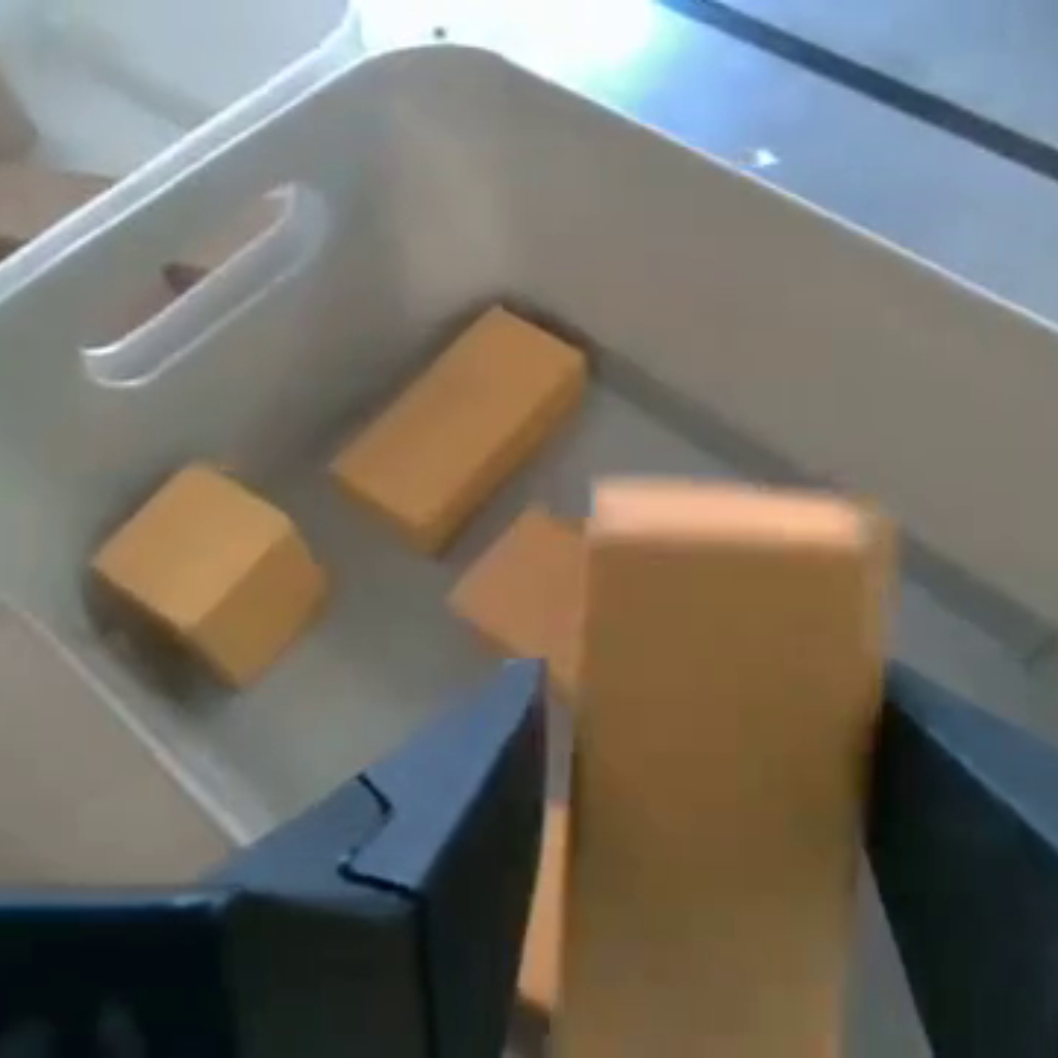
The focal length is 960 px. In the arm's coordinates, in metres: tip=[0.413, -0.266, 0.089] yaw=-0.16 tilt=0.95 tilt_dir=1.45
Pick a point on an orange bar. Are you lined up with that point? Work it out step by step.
Orange bar: pixel (730, 733)
Going straight down, the gripper lands at: (708, 693)
Gap right in the picture ≈ 0.002 m
Gap up in the picture ≈ -0.011 m
Picture right, in the arm's axes = (cos(yaw), sin(yaw)) = (cos(-0.16), sin(-0.16)) = (0.987, -0.159)
Picture up, in the arm's axes = (-sin(yaw), cos(yaw)) = (0.159, 0.987)
Move = gap right · picture right + gap up · picture up = 0.002 · (0.987, -0.159) + (-0.011) · (0.159, 0.987) = (0.000, -0.011) m
New position = tip + move = (0.413, -0.266) + (0.000, -0.011) = (0.413, -0.277) m
Length of the move = √(0.000² + (-0.011)²) = 0.011 m
Lined up (within 0.02 m)? 0.011 < 0.02, so yes
